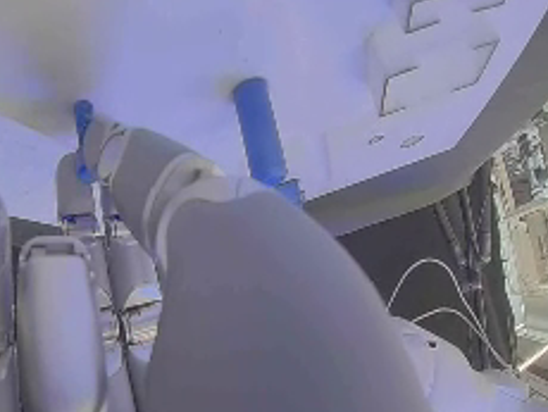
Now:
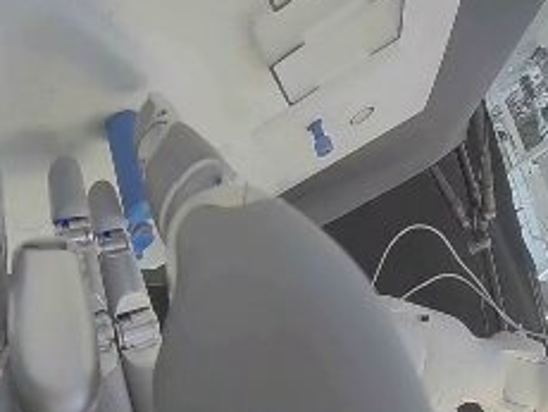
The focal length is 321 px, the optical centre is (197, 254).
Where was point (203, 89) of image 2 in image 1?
[310, 80]
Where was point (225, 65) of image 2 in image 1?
[336, 65]
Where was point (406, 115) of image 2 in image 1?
[436, 150]
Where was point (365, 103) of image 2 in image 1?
[419, 131]
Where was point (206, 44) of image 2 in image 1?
[334, 41]
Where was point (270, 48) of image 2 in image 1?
[388, 63]
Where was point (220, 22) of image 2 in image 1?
[352, 26]
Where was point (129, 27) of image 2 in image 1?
[288, 1]
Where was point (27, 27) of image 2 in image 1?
out of view
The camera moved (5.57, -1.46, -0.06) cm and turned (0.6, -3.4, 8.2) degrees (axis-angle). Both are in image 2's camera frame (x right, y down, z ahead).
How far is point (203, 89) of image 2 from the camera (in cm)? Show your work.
Match in image 1: (310, 80)
Lens distortion: too large to triangulate
Depth by eye ≈ 15.6 cm
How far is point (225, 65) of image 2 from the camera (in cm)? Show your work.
Match in image 1: (336, 65)
Lens distortion: too large to triangulate
Depth by eye ≈ 14.5 cm
